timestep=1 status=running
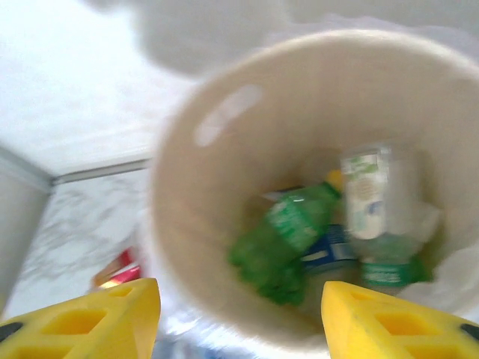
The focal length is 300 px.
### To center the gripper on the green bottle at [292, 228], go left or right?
right

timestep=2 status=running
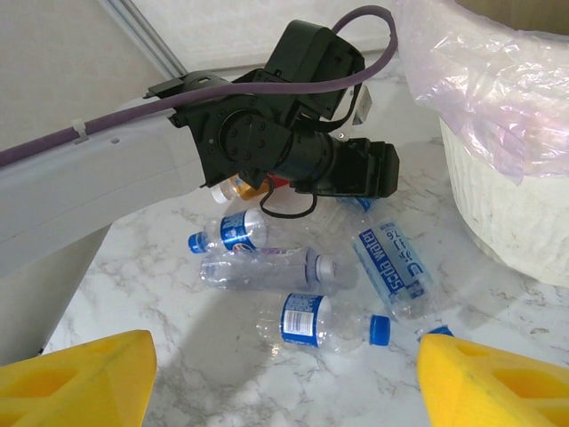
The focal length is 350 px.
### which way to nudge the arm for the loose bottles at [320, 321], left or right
right

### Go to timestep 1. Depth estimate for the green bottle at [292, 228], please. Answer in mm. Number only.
308

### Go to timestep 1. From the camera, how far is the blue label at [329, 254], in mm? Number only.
336

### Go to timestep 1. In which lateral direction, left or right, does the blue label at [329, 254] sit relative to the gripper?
right

